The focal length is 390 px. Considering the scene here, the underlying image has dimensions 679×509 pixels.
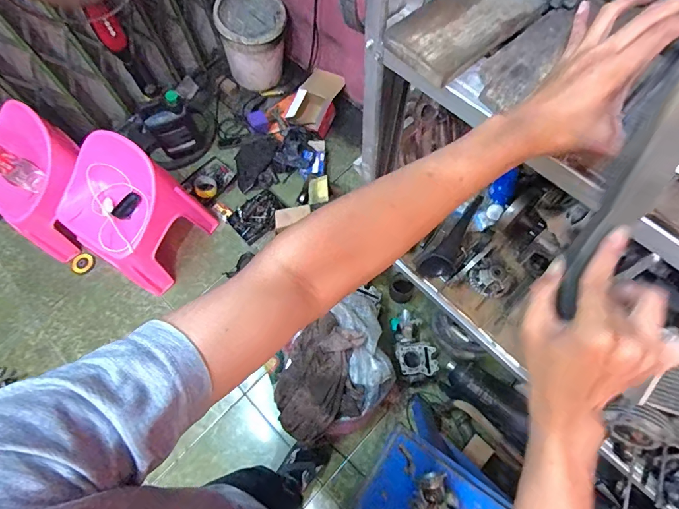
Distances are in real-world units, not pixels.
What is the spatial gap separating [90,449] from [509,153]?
14.99 inches

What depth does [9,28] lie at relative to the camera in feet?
4.082

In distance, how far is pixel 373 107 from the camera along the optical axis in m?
0.612

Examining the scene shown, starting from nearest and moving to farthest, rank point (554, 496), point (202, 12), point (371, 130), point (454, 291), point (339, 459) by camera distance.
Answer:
point (554, 496) < point (371, 130) < point (454, 291) < point (339, 459) < point (202, 12)

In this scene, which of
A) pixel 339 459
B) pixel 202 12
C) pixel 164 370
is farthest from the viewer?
pixel 202 12

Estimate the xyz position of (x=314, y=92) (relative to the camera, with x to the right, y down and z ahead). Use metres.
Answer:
(-0.108, -0.696, 1.653)

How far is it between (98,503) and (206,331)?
10.7 centimetres

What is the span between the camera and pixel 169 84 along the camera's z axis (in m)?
1.865

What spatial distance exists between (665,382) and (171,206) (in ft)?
4.593

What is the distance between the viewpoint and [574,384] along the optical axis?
11.88 inches

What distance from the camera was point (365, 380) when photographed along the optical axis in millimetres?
1150

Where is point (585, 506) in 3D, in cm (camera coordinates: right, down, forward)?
(19.2, 19.6, 30.1)

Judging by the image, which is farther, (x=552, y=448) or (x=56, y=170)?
(x=56, y=170)

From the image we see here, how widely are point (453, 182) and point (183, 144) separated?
4.993 feet

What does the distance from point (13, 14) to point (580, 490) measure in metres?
1.802

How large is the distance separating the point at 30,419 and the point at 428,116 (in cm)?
79.9

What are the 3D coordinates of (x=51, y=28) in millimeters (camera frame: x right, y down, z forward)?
(-990, -780, 1324)

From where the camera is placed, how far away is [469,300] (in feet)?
3.097

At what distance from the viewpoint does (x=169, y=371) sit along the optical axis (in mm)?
242

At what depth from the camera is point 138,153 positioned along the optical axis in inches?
52.74

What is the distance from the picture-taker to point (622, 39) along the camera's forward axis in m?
0.321

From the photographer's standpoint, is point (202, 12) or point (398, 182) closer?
point (398, 182)

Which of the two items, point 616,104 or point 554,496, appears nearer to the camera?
point 554,496
